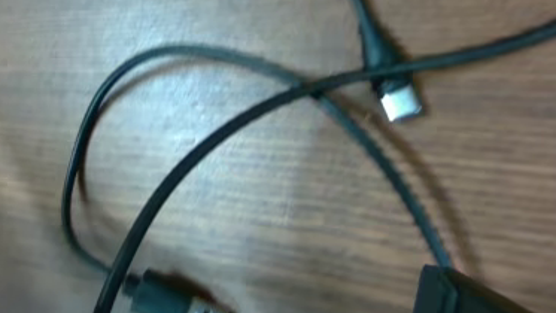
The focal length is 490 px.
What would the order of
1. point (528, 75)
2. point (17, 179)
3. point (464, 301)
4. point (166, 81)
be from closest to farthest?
1. point (464, 301)
2. point (528, 75)
3. point (166, 81)
4. point (17, 179)

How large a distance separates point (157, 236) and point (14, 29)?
0.369 ft

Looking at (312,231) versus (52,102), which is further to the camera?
(52,102)

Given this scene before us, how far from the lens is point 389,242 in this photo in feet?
0.463

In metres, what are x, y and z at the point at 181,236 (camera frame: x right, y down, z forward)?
(-0.033, 0.027, 0.161)

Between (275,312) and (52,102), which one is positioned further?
(52,102)

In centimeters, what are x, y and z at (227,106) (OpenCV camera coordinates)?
(-1.7, -1.6, 15.7)

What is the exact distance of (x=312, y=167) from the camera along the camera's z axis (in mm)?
148

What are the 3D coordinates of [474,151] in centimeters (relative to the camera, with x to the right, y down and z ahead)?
(5.0, -0.2, 13.5)

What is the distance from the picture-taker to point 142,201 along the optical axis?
6.55 inches

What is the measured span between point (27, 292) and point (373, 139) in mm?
144

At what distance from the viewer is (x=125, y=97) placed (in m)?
0.170

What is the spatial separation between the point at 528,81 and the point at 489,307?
7.0 centimetres

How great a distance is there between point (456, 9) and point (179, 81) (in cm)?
8.7

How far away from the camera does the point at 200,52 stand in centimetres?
16.0

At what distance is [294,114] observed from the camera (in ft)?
0.492

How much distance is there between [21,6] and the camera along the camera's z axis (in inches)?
7.43

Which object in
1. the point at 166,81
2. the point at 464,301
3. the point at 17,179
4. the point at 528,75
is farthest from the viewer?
the point at 17,179

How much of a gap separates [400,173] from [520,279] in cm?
3.7

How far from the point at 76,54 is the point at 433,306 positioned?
0.488 feet

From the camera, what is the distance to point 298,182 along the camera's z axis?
0.149m

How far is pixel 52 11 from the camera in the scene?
183 mm
